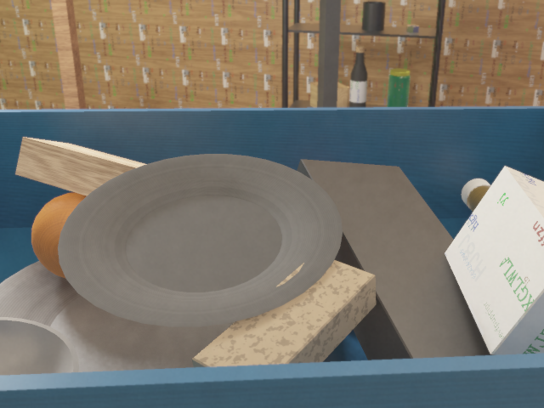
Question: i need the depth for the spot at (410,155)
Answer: Somewhere near 61.9cm.

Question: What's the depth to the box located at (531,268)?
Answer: 32.4cm.

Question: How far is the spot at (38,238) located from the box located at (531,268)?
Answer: Around 35.2cm.

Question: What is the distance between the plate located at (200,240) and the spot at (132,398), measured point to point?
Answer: Estimated: 16.7cm.

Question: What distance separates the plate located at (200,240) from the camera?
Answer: About 39.5cm from the camera.

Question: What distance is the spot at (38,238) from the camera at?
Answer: I'd say 48.4cm.

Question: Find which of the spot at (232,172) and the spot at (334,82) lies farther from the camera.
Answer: It's the spot at (334,82).

